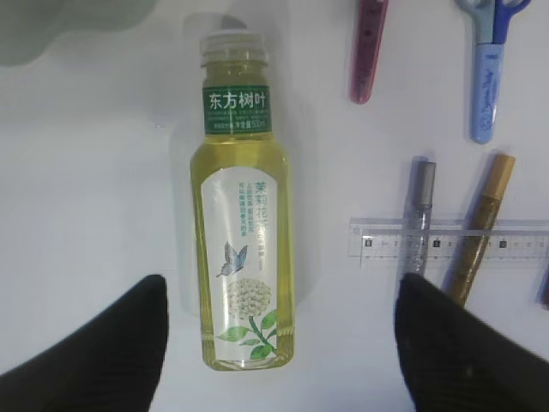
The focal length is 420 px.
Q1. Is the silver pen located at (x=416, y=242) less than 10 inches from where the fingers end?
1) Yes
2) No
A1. 1

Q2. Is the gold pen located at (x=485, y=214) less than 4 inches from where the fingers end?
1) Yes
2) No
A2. 2

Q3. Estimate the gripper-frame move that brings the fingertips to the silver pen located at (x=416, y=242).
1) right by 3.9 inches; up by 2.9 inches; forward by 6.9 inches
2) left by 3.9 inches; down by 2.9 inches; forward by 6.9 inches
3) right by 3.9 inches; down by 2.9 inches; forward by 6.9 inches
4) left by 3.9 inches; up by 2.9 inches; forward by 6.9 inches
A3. 3

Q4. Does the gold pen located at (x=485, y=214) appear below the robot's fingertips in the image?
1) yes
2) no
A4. 2

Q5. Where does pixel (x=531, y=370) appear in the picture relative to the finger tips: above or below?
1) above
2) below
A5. 2

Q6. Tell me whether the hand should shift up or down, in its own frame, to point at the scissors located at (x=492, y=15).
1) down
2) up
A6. 2

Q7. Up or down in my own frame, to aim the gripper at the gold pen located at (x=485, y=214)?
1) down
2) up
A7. 1

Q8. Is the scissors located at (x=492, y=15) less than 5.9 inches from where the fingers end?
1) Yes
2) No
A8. 2

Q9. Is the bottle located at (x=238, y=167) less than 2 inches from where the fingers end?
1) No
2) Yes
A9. 1

